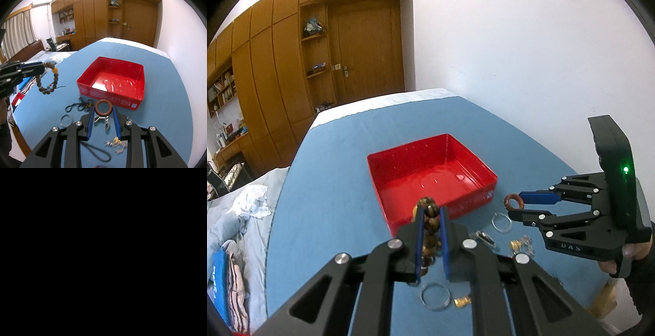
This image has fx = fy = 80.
Need depth of the spot at <126, 84> from the camera. (in inches) Number only.

14.1

Is it the spot at <109, 88> or the red tray at <110, 95> that's farther from the camera?

spot at <109, 88>

Does the spot at <142, 102> appear deeper in the image than the spot at <117, 31>? True or false?

false

